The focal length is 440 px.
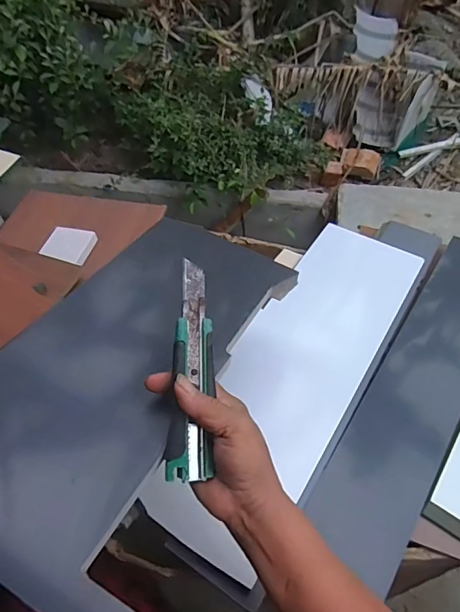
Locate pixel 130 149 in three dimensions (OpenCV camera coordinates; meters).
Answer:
(-0.407, -0.642, 1.813)

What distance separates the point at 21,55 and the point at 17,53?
1.3 cm

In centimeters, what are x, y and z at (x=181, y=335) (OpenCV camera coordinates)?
(-3.8, 2.3, 34.6)

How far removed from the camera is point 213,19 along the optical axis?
7.796 feet

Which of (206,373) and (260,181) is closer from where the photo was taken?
(206,373)

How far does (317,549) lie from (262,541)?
0.040 m

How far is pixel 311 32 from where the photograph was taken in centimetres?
204.8

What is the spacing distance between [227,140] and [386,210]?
0.637m

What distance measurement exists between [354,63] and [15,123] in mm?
1352

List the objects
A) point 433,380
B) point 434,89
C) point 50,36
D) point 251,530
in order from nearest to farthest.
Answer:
point 251,530 < point 433,380 < point 50,36 < point 434,89

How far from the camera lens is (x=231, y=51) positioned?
6.232ft

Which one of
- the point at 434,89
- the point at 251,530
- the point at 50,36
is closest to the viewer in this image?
the point at 251,530

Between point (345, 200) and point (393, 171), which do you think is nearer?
point (345, 200)

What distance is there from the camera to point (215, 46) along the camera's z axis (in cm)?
195.4

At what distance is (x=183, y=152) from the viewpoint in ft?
5.224

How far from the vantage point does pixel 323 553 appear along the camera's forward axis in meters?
0.314

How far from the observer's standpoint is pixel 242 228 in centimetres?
169.4

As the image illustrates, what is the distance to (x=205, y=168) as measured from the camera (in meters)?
1.625

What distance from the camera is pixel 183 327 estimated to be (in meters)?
0.347

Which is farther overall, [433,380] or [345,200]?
[345,200]

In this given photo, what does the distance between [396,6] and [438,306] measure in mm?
2137

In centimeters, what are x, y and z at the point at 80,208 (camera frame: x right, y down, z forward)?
(-26.7, -17.4, 79.3)

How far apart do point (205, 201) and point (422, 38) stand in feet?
5.174
